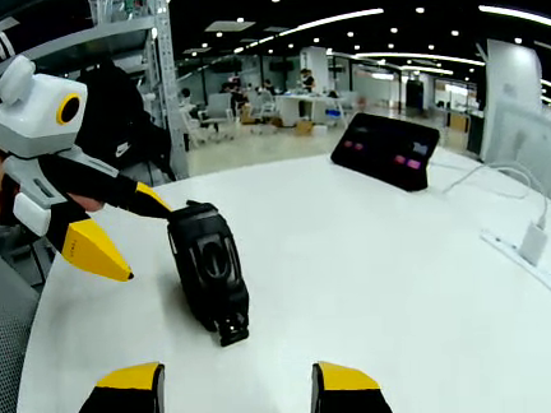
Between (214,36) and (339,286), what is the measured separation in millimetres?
5947

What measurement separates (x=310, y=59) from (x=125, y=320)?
5.863 metres

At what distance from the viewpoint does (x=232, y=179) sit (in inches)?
21.64

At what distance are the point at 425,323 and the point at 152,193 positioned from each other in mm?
281

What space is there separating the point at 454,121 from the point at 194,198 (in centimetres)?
557.1

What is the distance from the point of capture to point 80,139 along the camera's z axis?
0.739m

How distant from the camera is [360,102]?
4.916 metres

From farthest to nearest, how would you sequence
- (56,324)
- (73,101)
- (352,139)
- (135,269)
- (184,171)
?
(184,171)
(352,139)
(135,269)
(56,324)
(73,101)

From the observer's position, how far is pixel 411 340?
184 millimetres

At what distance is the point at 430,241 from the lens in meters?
0.317

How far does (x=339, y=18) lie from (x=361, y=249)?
18.431ft

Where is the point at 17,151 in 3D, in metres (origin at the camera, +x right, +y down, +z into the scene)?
(-0.183, -0.047, 0.126)

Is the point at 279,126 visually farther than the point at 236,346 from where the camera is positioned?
Yes

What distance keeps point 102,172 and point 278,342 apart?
21.0cm

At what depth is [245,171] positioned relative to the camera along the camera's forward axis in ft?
1.939

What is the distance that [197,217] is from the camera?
8.22 inches

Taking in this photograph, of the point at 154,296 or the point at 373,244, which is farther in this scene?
the point at 373,244

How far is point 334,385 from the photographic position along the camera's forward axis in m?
0.079

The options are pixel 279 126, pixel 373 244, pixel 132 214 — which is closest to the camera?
pixel 373 244

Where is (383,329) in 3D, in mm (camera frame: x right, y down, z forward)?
(94, 100, 199)

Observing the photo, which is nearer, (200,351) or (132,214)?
(200,351)

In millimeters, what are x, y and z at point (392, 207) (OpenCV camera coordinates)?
(191, -2, 413)

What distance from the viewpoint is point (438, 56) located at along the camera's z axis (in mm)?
4392
